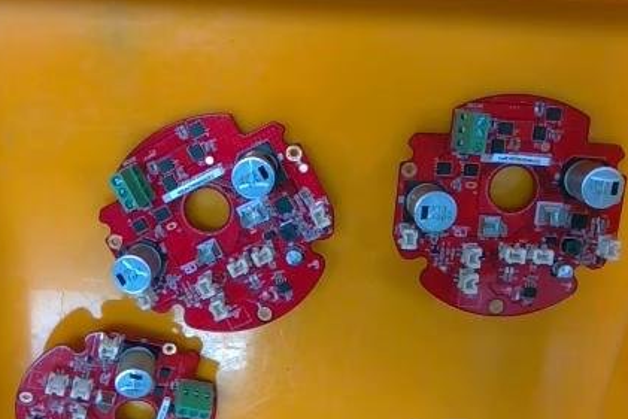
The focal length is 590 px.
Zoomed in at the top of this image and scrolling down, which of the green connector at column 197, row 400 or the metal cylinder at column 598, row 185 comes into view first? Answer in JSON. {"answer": "the metal cylinder"}
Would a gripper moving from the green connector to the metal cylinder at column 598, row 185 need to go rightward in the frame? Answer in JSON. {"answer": "yes"}
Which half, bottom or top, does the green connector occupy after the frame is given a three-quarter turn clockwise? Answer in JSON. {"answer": "bottom"}
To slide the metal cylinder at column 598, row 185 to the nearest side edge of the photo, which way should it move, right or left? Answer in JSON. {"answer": "right"}
